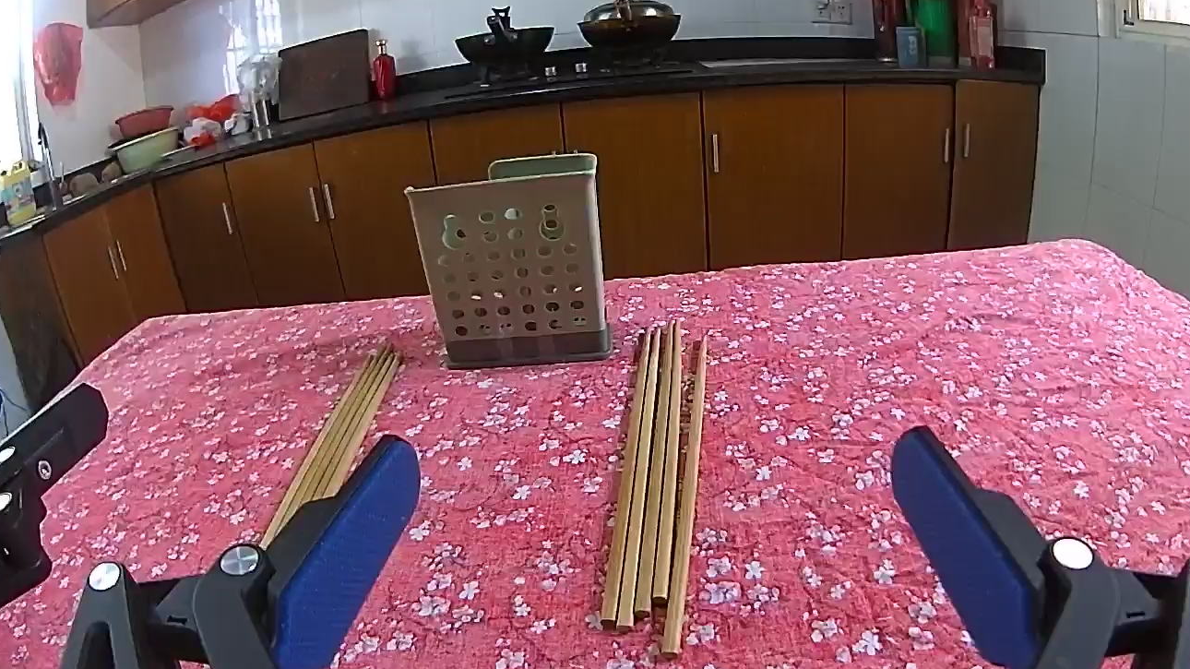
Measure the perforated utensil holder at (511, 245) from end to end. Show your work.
Actual span ≈ 15.5 cm
Edge pixels: (499, 160), (516, 363)
Span in the image = √((516 - 499)² + (363 - 160)²) = 204 px
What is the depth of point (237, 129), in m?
1.798
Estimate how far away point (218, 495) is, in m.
0.264
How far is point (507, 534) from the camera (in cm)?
25.8
